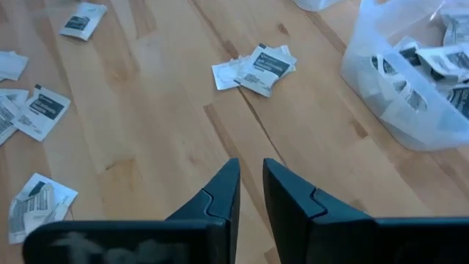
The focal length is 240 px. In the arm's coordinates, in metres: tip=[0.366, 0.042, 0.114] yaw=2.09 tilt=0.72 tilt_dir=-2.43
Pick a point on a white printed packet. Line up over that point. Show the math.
White printed packet: pixel (42, 110)
Where the gripper would land: (265, 194)
Offset right in the image ≈ -0.254 m
Offset up in the image ≈ 0.096 m
Image right, in the arm's axes = (cos(yaw), sin(yaw)) = (cos(2.09), sin(2.09)) = (-0.496, 0.868)
Image up, in the arm's axes = (-sin(yaw), cos(yaw)) = (-0.868, -0.496)
Move = offset right × image right + offset up × image up = -0.254 × (-0.496, 0.868) + 0.096 × (-0.868, -0.496) = (0.043, -0.268) m
New position = tip + move = (0.366, 0.042) + (0.043, -0.268) = (0.409, -0.226) m
Length of the move = √(0.043² + (-0.268)²) = 0.271 m
Lined up already (within 0.02 m)? 0.271 ≥ 0.02, so no
